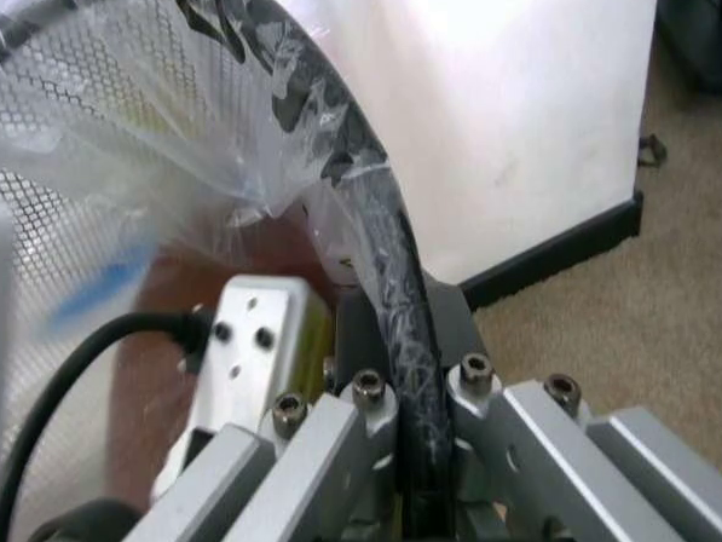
Along the optical axis, what's the offset from the spot at pixel x=433, y=483 to the spot at pixel x=646, y=359, in cm? Format: JSON Answer: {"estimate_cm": 39.4}
Quick one: the spot at pixel x=195, y=50 nearer the lens than the spot at pixel x=399, y=229? Format: JSON Answer: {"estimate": false}
depth of the spot at pixel x=686, y=130 relative to the spot at pixel x=565, y=345, how much more
Give it in cm. Format: JSON Answer: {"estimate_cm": 12.7}
please estimate depth for the spot at pixel x=377, y=463
Give it in cm. Format: JSON Answer: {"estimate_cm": 8.6}
The spot at pixel x=433, y=483 is how far from the spot at pixel x=646, y=359, in cm? Format: JSON Answer: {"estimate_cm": 51.5}
From the spot at pixel x=399, y=229, how far is the spot at pixel x=686, y=130, in cm? Format: JSON Answer: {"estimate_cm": 77.7}
